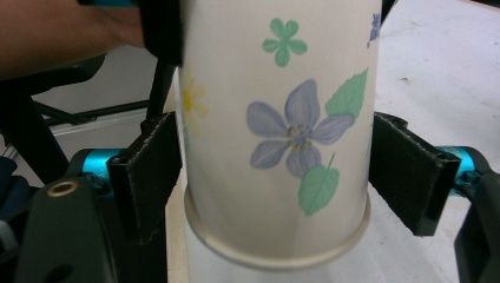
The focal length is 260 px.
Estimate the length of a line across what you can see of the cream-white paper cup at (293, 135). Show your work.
Actual size ≈ 5.9 cm
Endpoints: (184, 135), (370, 135)
Size in the image = 370 - 184 = 186 px
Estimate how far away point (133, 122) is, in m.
1.410
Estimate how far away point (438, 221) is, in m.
0.077
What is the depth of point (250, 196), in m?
0.074
